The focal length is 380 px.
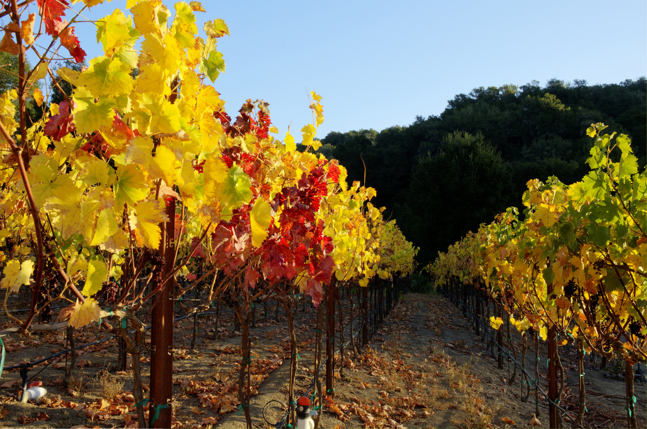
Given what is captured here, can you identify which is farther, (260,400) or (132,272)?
(260,400)

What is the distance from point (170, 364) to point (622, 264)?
266 centimetres

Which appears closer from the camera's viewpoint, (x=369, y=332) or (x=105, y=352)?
(x=105, y=352)

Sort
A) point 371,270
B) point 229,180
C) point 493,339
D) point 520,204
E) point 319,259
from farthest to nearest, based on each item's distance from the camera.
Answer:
point 520,204
point 493,339
point 371,270
point 319,259
point 229,180

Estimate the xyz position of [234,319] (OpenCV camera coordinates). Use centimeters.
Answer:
(-233, 275, 994)

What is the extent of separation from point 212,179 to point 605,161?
7.57 feet

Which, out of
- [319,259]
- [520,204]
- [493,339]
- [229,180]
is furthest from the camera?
[520,204]

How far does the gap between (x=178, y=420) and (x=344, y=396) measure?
2101 mm

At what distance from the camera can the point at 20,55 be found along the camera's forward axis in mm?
958

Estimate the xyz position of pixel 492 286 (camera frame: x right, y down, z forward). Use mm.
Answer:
(2890, 1241, 6535)

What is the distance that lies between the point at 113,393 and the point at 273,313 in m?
8.23

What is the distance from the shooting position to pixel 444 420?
15.6 ft

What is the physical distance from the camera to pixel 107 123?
1002 mm

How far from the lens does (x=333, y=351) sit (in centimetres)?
531

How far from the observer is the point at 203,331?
873cm

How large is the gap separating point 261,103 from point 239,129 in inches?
9.6

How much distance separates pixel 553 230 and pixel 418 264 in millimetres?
26486

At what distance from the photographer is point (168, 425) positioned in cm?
159

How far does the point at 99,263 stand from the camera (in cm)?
115

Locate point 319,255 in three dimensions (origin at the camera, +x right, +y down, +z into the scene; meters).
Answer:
(-0.02, 0.26, 2.41)

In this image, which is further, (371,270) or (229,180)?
(371,270)

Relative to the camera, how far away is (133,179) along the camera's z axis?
1.03 m

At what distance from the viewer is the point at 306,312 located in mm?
12688
